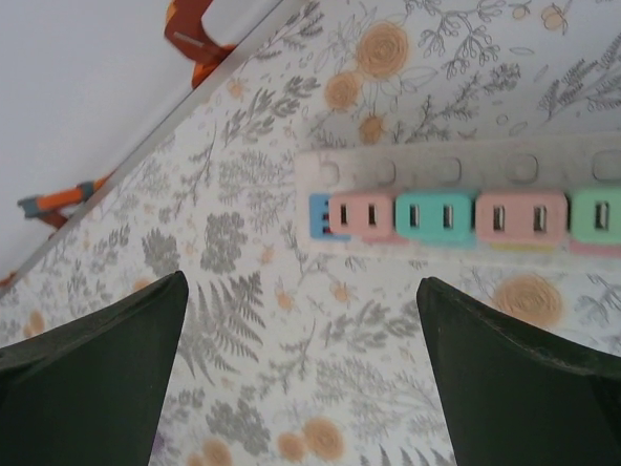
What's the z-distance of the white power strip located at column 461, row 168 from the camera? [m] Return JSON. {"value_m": 0.255}
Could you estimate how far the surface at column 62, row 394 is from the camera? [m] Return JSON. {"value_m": 0.074}
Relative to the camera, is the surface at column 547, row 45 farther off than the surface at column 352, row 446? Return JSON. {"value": false}
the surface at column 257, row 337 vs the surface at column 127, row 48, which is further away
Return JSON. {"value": "surface at column 257, row 337"}
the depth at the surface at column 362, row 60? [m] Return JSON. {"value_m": 0.308}
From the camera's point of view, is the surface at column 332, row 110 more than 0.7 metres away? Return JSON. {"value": false}
